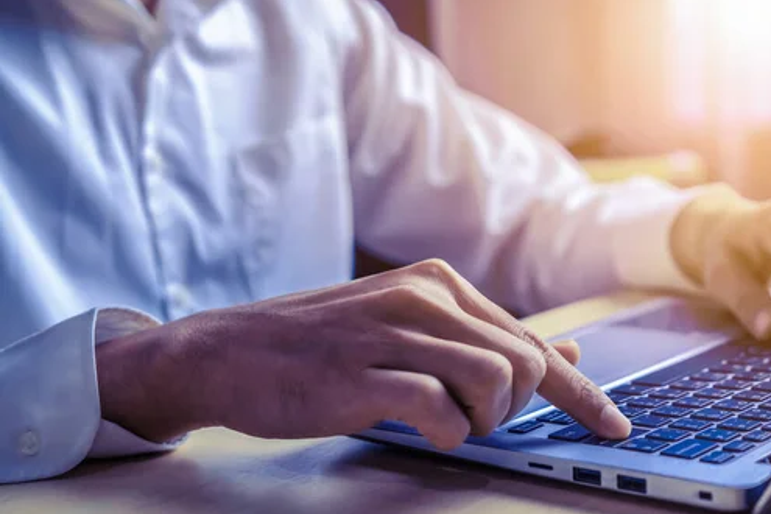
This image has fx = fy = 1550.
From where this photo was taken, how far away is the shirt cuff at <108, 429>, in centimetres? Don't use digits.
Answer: seventy-four centimetres
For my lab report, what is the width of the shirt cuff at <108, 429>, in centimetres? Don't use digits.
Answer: seven centimetres
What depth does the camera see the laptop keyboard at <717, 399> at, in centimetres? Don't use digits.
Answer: seventy-four centimetres
